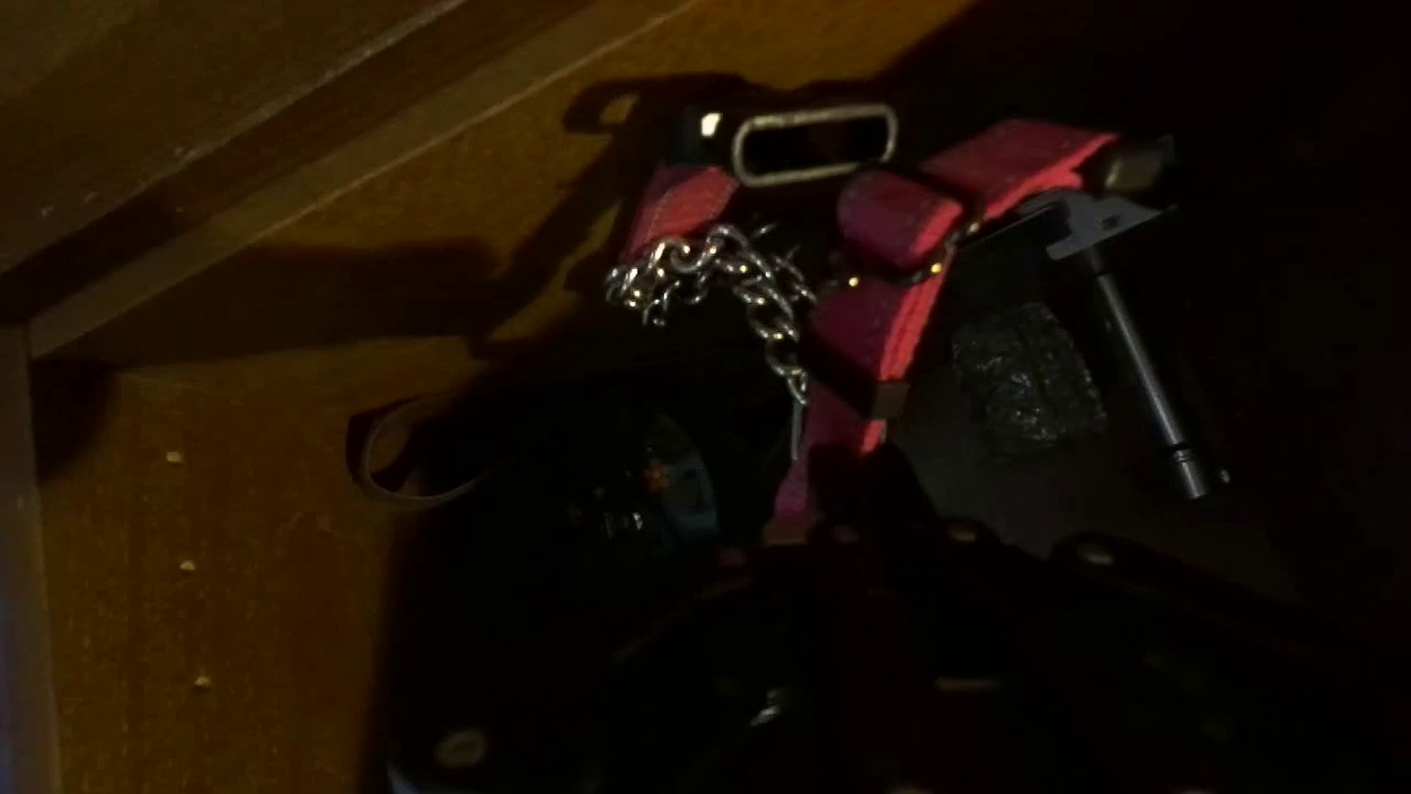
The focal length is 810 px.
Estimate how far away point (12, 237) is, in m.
0.19
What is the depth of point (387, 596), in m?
0.29
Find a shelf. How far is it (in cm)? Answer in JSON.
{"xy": [517, 142], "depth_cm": 18.5}
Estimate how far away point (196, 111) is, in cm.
17.7
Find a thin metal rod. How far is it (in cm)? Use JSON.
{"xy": [1146, 365], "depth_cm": 40.7}
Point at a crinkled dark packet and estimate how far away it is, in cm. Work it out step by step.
Location: (1024, 382)
Endpoints: (994, 313), (1054, 444)
Span in pixels = √((1054 - 994)² + (444 - 313)²) = 144 px
Physical span ≈ 8.0 cm
Distance from the camera = focal length × physical span / span in pixels = 810 × 8.0 / 144 = 45.0 cm
